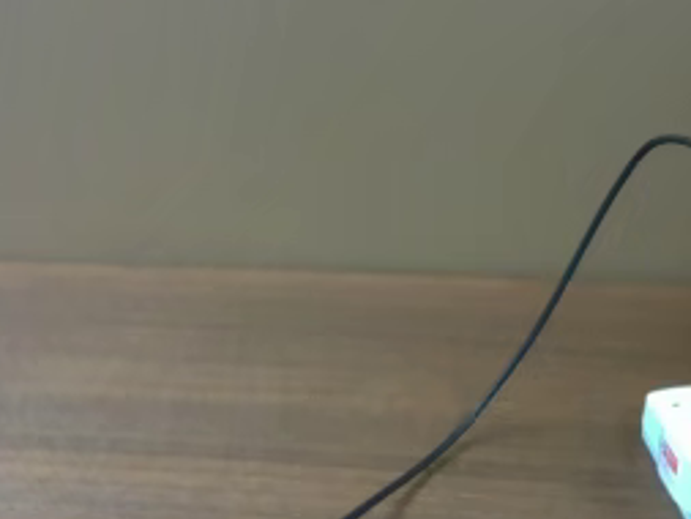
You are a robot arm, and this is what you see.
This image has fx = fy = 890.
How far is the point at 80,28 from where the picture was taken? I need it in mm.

roughly 626 millimetres

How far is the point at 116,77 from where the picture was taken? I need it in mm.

roughly 636 millimetres

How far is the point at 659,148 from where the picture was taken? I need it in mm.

roughly 580 millimetres

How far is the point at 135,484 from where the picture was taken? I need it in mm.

roughly 432 millimetres

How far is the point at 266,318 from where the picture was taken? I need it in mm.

roughly 591 millimetres

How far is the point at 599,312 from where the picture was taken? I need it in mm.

roughly 573 millimetres

